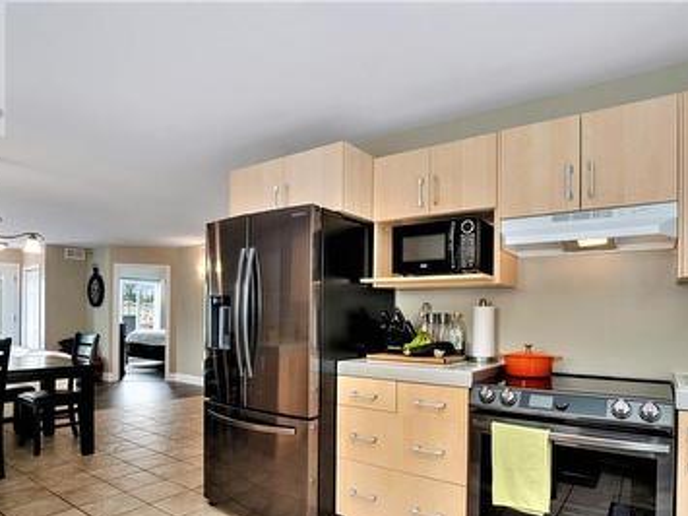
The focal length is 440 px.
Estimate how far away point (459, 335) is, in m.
2.66
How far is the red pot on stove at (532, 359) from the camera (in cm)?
224.2
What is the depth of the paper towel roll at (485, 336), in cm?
252.3
